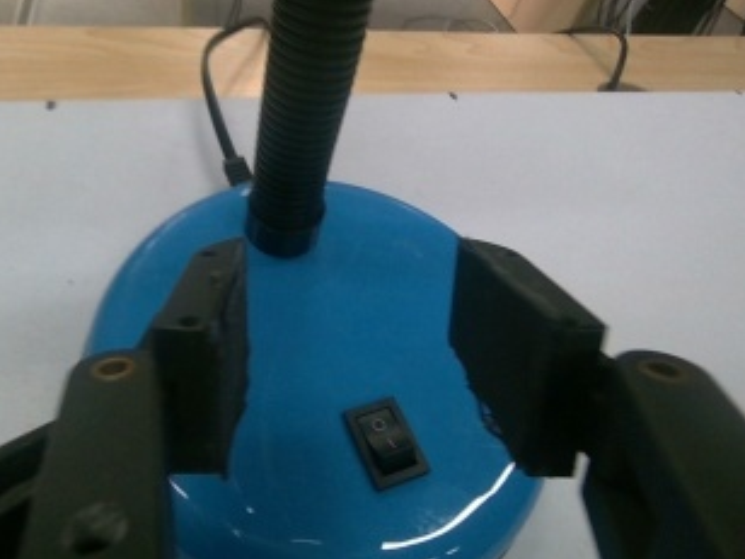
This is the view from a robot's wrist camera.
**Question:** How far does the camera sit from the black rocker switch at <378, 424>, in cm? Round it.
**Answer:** ~14cm.

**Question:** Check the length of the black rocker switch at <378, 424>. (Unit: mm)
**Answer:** ~20mm.

